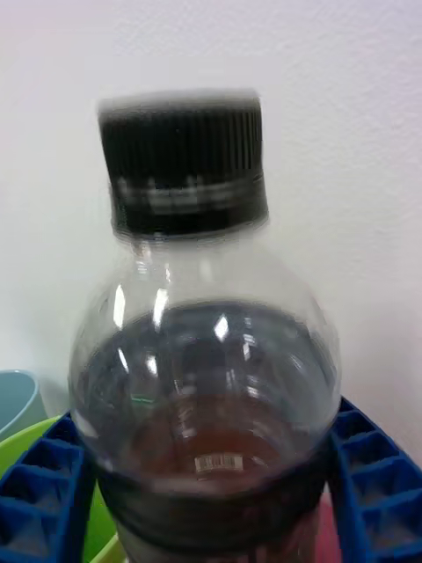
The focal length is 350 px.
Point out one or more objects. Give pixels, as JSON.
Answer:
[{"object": "PET bottle", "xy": [207, 388]}, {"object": "small white barcode", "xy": [218, 461]}]

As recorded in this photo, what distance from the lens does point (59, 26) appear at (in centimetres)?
24.9

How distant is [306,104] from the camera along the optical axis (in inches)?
8.20

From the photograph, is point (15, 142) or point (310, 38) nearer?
point (310, 38)

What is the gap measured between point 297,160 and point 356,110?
4.3cm

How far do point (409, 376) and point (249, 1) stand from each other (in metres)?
0.266

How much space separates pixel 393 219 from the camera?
213 millimetres

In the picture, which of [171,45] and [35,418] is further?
[35,418]

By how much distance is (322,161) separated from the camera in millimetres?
217

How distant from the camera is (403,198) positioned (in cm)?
20.6

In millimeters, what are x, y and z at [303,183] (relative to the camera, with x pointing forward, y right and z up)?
(226, 63, 66)

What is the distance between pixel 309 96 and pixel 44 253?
27.2cm

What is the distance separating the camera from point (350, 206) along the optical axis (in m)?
0.220

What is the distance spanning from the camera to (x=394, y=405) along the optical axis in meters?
0.256

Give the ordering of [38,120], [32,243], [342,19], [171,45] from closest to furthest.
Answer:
[342,19] → [171,45] → [38,120] → [32,243]

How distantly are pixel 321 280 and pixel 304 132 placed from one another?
0.098 m

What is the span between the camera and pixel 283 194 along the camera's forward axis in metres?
0.233

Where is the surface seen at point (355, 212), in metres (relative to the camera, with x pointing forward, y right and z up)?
(0.220, 0.095, 0.046)
